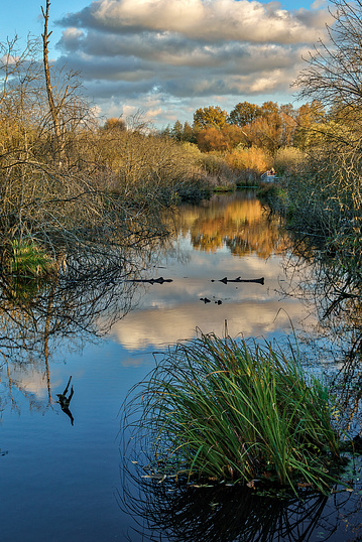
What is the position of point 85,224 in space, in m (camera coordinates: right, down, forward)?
(-2.43, -1.19, 15.42)

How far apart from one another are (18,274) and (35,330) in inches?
180

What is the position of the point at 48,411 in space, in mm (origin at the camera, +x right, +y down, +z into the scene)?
(-1413, 1504, 6481)

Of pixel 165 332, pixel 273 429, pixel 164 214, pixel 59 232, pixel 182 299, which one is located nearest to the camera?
pixel 273 429

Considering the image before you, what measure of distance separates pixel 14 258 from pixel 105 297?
3.20m

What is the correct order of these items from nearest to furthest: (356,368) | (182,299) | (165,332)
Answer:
(356,368), (165,332), (182,299)

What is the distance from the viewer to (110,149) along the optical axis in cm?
3264

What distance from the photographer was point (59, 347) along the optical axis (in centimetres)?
903

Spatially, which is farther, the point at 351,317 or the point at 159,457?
the point at 351,317

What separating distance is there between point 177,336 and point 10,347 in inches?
98.1

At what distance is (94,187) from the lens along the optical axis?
1583cm

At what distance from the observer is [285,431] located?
475 cm

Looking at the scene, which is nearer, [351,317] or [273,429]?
[273,429]

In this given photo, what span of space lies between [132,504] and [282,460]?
118 cm

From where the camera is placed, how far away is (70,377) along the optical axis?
7.59 m

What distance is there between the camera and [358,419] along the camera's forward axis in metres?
6.04

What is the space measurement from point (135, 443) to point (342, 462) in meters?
1.82

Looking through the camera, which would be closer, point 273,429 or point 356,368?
point 273,429

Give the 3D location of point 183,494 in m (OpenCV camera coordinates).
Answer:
(0.02, 1.72, 4.68)

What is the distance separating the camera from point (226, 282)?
14.2 m

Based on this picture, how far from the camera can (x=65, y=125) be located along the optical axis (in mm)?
17760

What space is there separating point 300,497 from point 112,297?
817 cm

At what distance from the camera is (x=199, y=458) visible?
486cm
